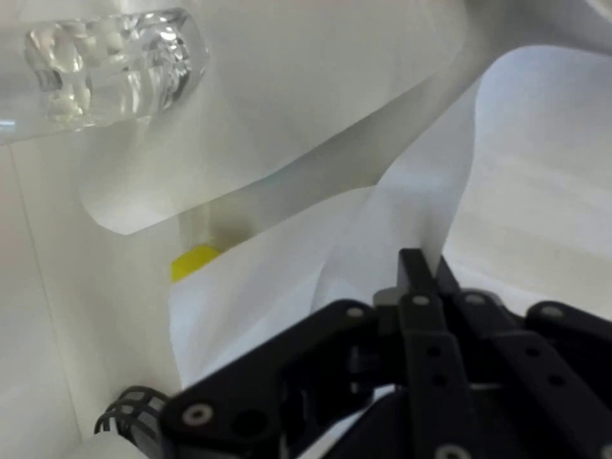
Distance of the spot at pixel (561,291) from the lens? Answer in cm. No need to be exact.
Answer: 20 cm.
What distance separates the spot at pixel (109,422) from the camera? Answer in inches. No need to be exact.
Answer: 18 in.
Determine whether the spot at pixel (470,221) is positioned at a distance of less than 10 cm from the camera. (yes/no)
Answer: No.
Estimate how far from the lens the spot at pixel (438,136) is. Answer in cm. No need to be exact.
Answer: 19 cm.
